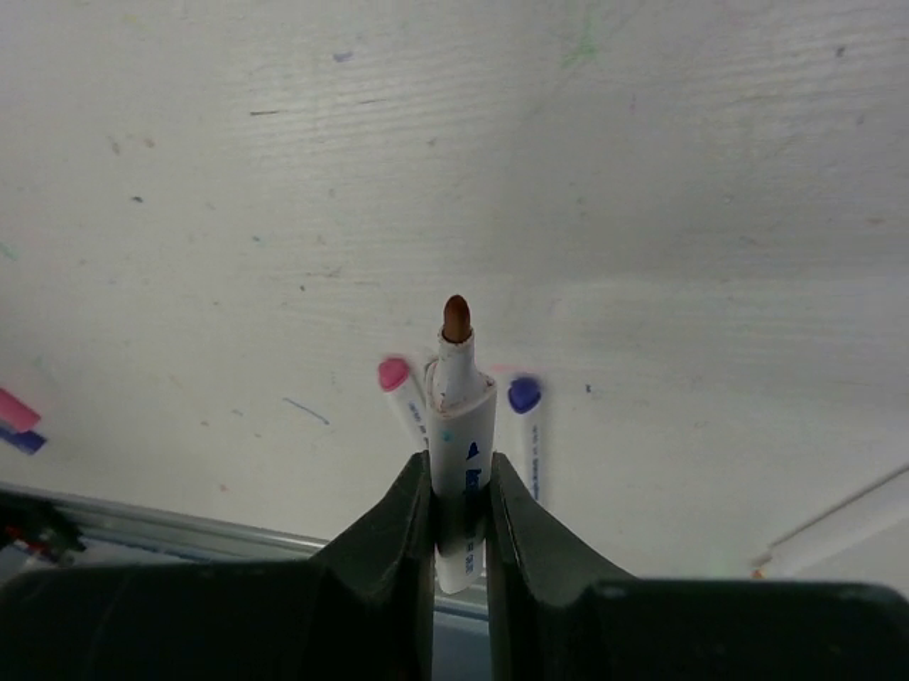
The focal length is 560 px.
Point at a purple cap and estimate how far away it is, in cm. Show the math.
Location: (526, 393)
Opposite edges: (524, 376), (524, 413)
Size in the image = 413 - 376 = 37 px
Physical size ≈ 1.4 cm
Depth = focal length * physical size / size in the image = 560 * 1.4 / 37 = 21.2 cm
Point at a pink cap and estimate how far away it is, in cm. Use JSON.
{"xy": [392, 369], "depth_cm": 22.6}
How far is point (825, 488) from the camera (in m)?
0.213
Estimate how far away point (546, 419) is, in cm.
22.7
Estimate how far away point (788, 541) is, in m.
0.239
